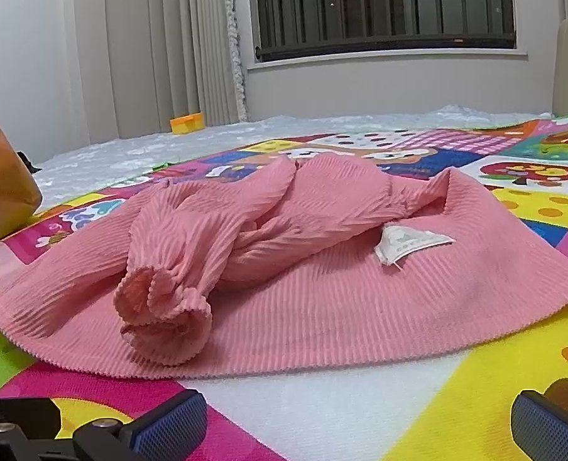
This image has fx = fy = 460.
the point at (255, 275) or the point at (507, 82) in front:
The point at (255, 275)
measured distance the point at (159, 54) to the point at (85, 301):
8 feet
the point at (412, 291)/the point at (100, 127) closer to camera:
The point at (412, 291)
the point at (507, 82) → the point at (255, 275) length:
7 feet
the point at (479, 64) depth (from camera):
7 feet
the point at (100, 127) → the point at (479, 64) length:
6 feet
